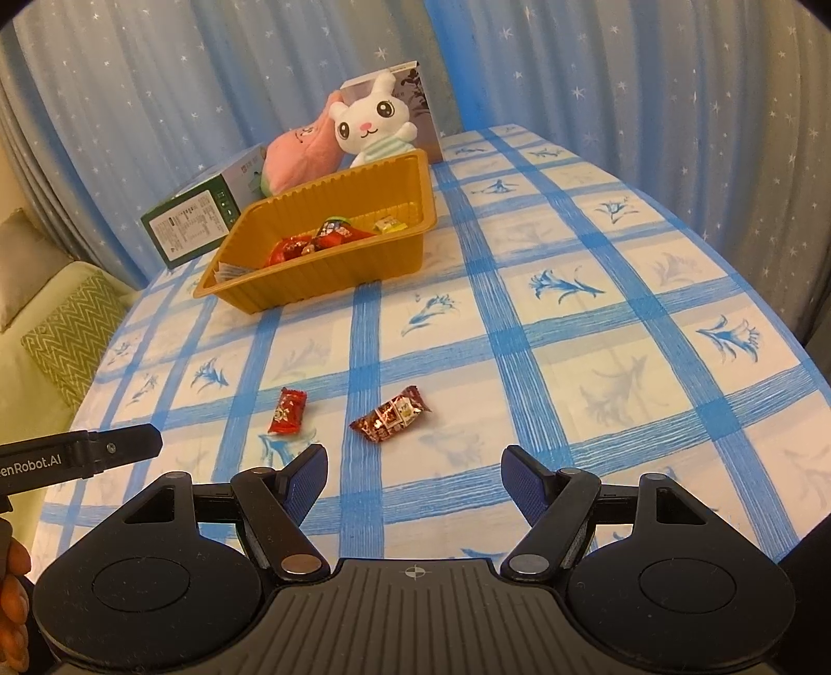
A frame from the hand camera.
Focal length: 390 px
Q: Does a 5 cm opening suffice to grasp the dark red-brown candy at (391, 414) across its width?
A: yes
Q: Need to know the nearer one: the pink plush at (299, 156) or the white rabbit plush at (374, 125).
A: the white rabbit plush
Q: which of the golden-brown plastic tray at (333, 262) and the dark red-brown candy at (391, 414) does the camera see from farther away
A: the golden-brown plastic tray
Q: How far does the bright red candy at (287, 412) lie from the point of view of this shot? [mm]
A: roughly 280 mm
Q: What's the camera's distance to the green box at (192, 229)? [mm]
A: roughly 597 mm
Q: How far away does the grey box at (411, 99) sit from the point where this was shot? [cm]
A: roughly 53.5 cm
